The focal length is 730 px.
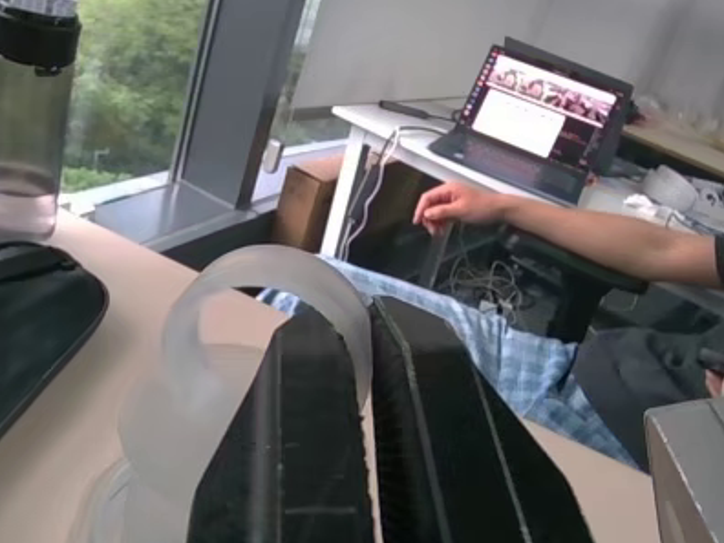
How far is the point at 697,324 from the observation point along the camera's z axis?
1.07 meters

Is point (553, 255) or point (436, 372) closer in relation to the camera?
point (436, 372)

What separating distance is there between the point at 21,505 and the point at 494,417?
1.078 feet

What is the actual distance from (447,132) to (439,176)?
0.20 m

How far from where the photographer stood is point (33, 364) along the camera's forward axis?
0.39m

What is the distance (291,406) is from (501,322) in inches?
37.72

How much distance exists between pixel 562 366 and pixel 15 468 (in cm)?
75.6

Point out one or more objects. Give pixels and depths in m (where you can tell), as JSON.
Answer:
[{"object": "dark bottle", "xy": [19, 117], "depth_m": 0.477}, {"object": "plunger", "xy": [222, 339]}]

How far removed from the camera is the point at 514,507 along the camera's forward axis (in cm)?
6.4

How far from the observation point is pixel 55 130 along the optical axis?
510 mm

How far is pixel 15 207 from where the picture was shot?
0.52 meters

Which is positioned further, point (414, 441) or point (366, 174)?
point (366, 174)

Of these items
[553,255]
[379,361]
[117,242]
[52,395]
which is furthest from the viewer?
[553,255]

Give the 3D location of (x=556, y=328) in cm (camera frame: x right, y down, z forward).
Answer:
(27.8, 8.3, 108.7)

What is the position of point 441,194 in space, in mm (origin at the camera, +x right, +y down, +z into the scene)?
(108, -106, 1036)

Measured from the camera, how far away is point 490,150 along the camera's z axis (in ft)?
4.30

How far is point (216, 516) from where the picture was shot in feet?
0.20

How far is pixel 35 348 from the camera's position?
15.72 inches
